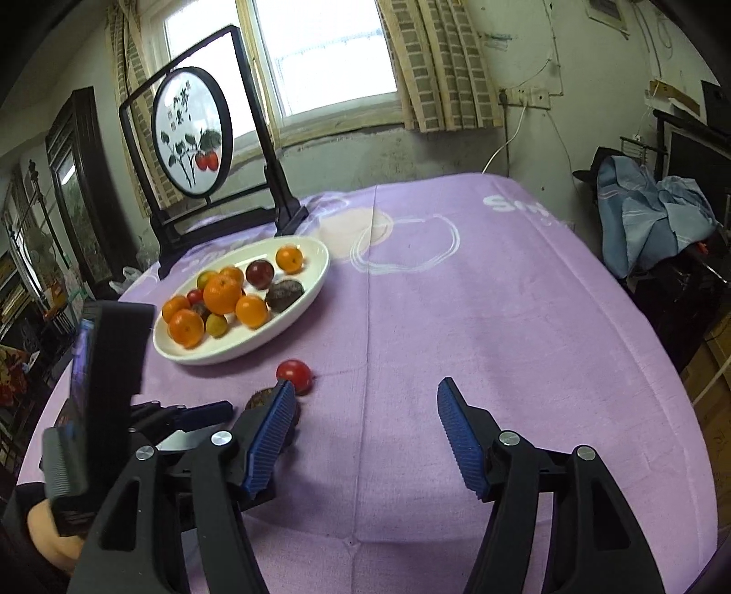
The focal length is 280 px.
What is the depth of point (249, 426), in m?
0.083
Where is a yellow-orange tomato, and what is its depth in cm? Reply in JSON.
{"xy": [252, 312], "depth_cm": 27.3}
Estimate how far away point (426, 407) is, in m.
0.185
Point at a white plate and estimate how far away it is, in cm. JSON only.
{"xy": [217, 353], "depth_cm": 22.6}
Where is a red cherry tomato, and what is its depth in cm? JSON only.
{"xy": [293, 370], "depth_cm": 21.3}
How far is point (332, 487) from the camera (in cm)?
15.4
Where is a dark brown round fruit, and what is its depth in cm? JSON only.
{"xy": [260, 273], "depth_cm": 33.7}
